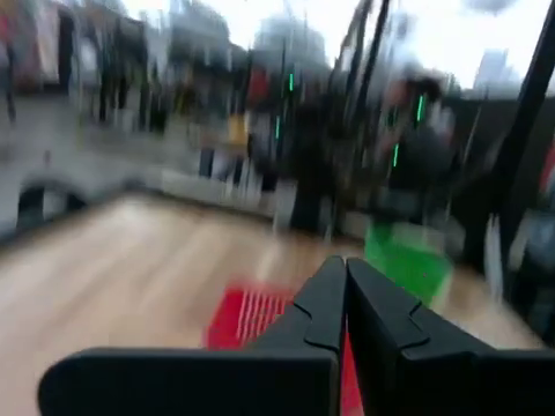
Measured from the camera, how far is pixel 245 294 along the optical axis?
1.297ft

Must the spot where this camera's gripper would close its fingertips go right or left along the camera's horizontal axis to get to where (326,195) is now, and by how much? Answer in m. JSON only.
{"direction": "right", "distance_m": 0.080}

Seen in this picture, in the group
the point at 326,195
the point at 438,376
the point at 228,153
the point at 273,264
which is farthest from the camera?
the point at 228,153

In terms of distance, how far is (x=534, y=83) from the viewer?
0.641m

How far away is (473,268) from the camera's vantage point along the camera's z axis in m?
0.738

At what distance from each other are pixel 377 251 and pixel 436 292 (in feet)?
0.430

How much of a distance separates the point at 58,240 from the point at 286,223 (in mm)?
395

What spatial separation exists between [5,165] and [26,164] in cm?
16.7

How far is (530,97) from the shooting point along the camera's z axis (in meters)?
0.647

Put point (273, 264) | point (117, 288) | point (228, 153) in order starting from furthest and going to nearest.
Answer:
1. point (228, 153)
2. point (273, 264)
3. point (117, 288)

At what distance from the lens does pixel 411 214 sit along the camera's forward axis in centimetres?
74.4

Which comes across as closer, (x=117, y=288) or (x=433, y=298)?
(x=117, y=288)

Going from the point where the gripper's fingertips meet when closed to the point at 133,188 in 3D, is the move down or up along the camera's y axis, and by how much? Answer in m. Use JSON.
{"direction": "up", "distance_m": 0.059}

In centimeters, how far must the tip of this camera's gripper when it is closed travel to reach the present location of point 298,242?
62.8

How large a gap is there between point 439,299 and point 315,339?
61.8cm

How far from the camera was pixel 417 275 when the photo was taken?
558mm

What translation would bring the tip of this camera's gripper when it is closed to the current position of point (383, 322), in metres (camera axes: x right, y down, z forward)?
(-0.002, 0.001, -0.041)

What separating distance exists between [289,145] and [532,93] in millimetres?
462

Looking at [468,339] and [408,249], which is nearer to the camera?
[468,339]

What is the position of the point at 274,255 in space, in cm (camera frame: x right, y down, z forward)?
(-0.3, 8.3, 65.0)

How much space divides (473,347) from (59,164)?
4.343m

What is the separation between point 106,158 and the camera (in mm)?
4381

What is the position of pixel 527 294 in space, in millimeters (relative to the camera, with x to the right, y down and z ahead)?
(525, 181, 730)

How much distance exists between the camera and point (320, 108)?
64.5 centimetres

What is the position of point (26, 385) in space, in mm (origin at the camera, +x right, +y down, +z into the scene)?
(-197, 140, 311)

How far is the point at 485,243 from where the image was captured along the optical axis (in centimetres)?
71.3

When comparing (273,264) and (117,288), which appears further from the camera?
(273,264)
